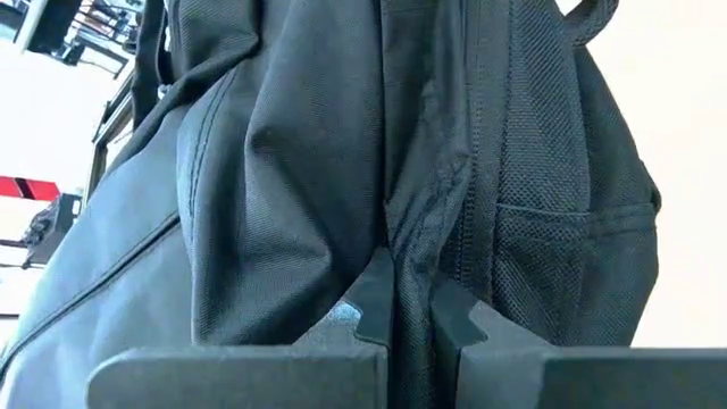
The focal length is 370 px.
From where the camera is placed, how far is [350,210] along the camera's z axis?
0.351 ft

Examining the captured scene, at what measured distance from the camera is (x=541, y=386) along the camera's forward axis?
0.040m

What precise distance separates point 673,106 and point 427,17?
12.5cm

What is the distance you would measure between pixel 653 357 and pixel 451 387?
1.61 inches

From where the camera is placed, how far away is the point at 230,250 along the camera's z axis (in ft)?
0.387

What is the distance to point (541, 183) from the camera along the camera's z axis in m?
0.093

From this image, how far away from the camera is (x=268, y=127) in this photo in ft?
0.355

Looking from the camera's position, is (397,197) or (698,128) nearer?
(397,197)

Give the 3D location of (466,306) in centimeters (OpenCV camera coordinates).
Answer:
(2.0, 1.9, 7.2)

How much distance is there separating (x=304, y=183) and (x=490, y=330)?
0.219ft

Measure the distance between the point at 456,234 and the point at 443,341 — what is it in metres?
0.029

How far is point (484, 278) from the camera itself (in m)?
0.091

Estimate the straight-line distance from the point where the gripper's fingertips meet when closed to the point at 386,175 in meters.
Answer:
0.029

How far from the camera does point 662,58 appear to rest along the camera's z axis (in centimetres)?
16.1

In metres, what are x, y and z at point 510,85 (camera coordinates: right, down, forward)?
(0.037, -0.032, 0.095)

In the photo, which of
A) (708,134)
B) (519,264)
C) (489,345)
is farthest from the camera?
(708,134)

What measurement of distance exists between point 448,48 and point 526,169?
3.9 cm

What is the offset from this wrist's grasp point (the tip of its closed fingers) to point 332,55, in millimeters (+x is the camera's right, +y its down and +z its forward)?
(-21, -66, 2)

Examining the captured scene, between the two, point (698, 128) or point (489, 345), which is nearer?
point (489, 345)

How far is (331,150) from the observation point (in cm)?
10.9

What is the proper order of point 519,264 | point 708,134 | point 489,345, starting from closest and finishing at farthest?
1. point 489,345
2. point 519,264
3. point 708,134

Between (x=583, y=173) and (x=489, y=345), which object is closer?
(x=489, y=345)

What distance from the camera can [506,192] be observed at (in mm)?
92

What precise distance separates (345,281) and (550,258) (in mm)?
55

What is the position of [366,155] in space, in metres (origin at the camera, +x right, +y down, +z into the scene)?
(0.000, -0.016, 0.107)

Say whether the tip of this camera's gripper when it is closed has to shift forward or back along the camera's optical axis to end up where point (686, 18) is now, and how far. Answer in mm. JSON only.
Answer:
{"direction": "forward", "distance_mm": 48}

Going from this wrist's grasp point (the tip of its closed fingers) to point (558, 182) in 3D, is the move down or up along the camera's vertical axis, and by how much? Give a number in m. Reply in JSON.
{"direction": "up", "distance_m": 0.026}
